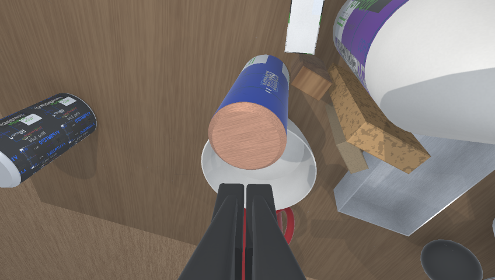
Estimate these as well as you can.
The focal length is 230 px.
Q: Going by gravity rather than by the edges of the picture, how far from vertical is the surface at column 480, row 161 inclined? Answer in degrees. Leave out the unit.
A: 0
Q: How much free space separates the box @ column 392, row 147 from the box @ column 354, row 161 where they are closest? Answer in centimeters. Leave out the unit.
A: 1.4
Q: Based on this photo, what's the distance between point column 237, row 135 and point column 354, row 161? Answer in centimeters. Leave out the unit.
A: 11.7
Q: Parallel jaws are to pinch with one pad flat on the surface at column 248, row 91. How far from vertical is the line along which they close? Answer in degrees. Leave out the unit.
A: 90
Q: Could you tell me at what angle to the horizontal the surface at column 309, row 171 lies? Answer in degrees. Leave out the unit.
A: 78
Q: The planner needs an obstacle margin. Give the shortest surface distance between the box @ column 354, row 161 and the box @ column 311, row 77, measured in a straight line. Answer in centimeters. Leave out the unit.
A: 3.9
